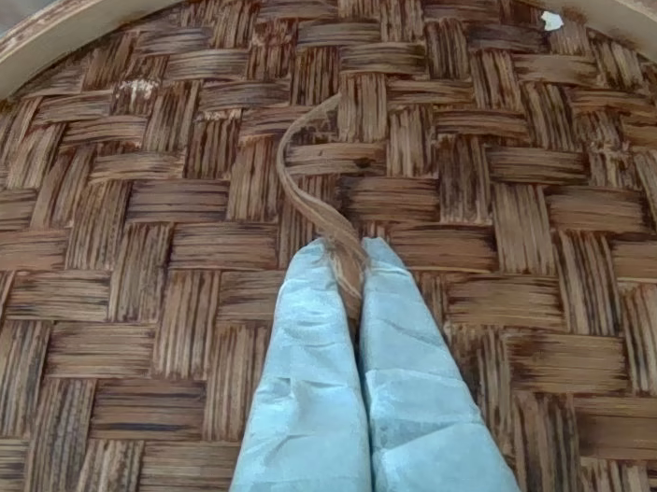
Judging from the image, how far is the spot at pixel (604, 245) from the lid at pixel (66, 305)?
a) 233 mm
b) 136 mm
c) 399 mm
b
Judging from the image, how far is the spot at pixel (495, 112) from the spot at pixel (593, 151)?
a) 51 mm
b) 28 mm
b
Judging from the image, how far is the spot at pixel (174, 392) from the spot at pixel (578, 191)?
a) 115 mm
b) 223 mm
a
